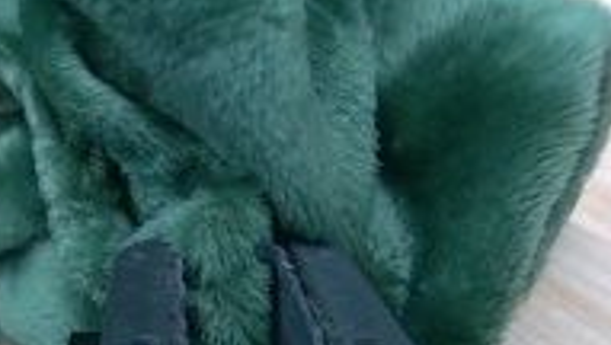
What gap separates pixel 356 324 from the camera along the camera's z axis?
0.08 m

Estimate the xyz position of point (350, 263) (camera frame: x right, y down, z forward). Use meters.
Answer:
(0.005, 0.012, 0.091)

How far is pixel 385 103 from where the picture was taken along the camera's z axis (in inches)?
5.13

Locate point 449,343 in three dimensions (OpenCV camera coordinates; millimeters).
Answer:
(20, 24, 102)

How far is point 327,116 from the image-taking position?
106 millimetres

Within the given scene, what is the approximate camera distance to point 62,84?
0.12m

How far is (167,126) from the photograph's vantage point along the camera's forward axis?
0.377 feet

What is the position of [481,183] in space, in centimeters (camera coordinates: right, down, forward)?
(2.8, 0.2, 12.0)

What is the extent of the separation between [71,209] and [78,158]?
0.01 meters

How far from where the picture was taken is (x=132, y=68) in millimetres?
117

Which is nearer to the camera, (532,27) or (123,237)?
(123,237)

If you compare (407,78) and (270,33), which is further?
(407,78)

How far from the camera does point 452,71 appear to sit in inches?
4.91

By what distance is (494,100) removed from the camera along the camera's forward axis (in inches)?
4.76

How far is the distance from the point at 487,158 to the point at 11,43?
0.09 m

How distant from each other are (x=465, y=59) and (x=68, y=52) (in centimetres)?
6.7

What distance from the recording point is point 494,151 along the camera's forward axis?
12.0 cm

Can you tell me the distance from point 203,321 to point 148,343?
1.8cm

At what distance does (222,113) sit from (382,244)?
3.0 centimetres

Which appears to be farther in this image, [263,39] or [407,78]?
[407,78]

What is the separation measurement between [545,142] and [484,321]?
29mm
